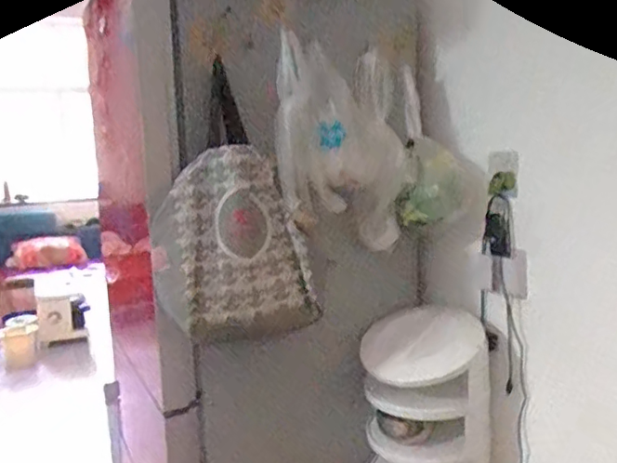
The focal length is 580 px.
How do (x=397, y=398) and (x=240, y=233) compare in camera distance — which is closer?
(x=240, y=233)

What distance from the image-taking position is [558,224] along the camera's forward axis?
1078mm

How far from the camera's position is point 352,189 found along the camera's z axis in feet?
3.436

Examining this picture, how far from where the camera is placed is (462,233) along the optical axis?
1.119 m

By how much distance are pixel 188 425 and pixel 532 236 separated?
722mm

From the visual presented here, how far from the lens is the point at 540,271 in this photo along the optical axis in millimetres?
1073

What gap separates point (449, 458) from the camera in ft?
3.446

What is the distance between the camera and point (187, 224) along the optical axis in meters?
0.891

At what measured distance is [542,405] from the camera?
3.532 ft

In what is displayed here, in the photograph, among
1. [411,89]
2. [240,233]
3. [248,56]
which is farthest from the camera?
[411,89]

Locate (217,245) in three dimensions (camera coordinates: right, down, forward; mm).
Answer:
(-143, 23, 912)

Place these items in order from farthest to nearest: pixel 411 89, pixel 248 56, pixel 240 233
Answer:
pixel 411 89 > pixel 248 56 > pixel 240 233

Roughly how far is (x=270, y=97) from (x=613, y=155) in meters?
0.638

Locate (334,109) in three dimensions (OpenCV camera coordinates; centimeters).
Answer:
(4.6, -22.2, 105.1)

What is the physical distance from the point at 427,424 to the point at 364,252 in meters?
0.337

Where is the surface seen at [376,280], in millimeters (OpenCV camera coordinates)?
(134, 96, 1133)

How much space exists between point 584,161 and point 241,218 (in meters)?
0.656

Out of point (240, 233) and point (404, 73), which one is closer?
point (240, 233)

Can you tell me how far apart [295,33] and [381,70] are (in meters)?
0.195

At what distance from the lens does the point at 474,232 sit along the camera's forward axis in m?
1.115

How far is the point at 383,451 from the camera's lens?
3.657 ft

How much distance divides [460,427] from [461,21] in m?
0.785
